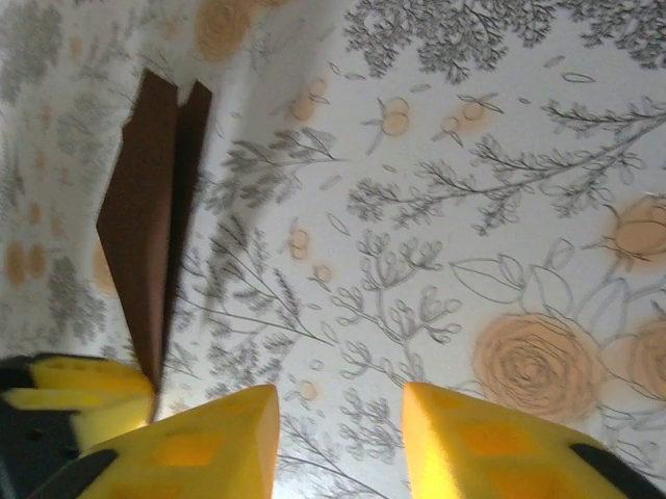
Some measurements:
The side of the gripper that the paper plane at [146, 218] is on is the left.
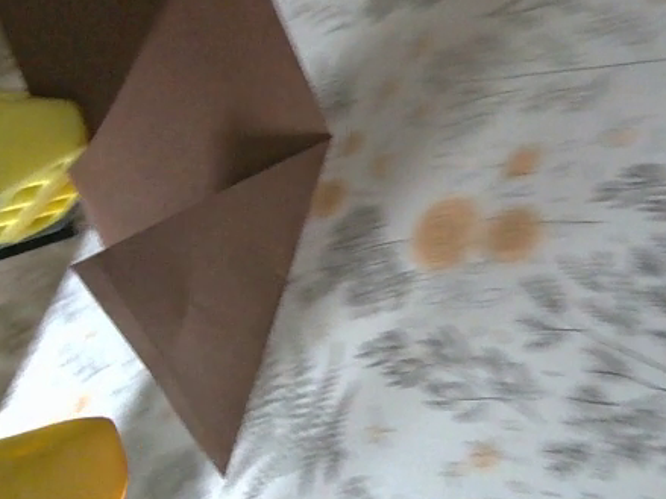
The side of the gripper that the sheet at [187, 160] is on is the left.
